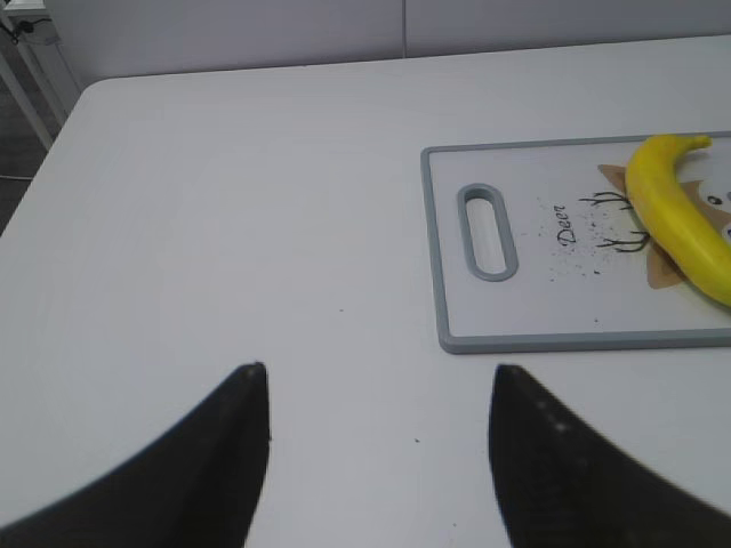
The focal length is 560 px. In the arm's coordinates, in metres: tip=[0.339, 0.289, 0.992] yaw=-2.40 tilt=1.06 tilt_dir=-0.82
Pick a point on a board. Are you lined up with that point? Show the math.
Board: pixel (457, 331)
Spot straight below the gripper: below the image
Error right in the image ≈ 0.058 m
Error up in the image ≈ 0.167 m
Image right, in the arm's axes = (cos(yaw), sin(yaw)) = (cos(-2.40), sin(-2.40)) = (-0.737, -0.675)
Image up, in the arm's axes = (-sin(yaw), cos(yaw)) = (0.675, -0.737)
Move = error right × image right + error up × image up = 0.058 × (-0.737, -0.675) + 0.167 × (0.675, -0.737) = (0.070, -0.162) m
Goal = tip + move = (0.339, 0.289) + (0.070, -0.162) = (0.409, 0.127) m
Length of the move = √(0.070² + (-0.162)²) = 0.176 m
Lined up (within 0.02 m)? 0.176 ≥ 0.02, so no
